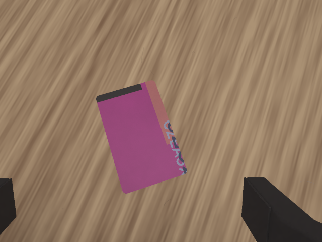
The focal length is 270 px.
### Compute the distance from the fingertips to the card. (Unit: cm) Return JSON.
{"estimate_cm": 11.5}

